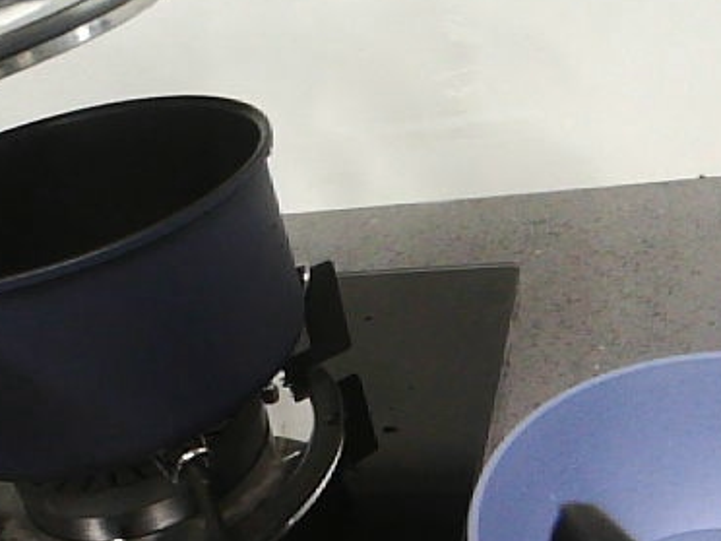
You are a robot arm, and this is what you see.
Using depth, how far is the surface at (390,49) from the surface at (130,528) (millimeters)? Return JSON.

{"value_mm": 337}

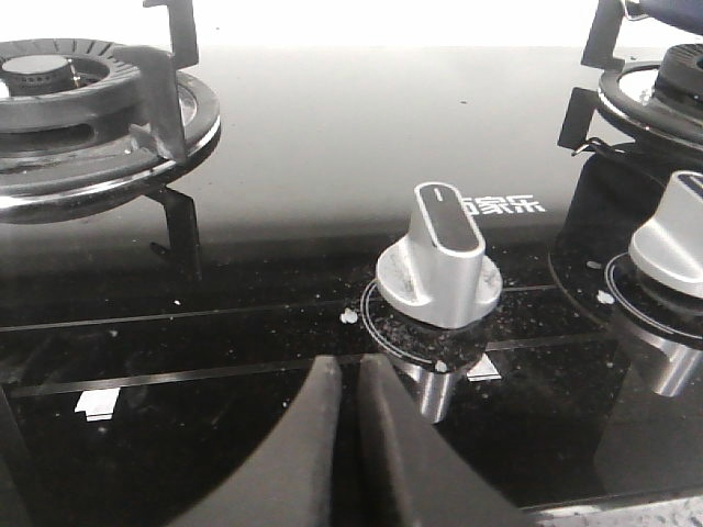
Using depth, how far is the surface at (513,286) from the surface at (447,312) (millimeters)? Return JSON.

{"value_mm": 59}

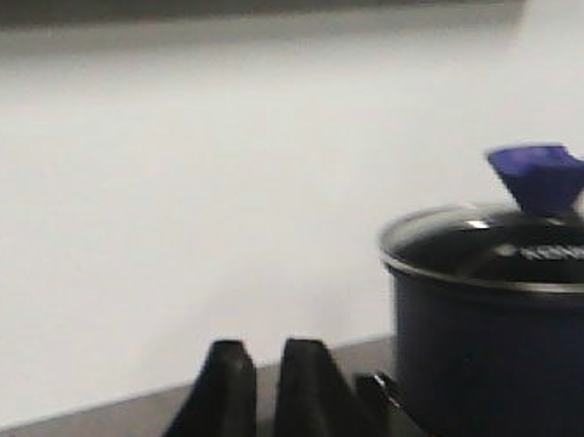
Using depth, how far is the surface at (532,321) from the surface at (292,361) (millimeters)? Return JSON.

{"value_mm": 277}

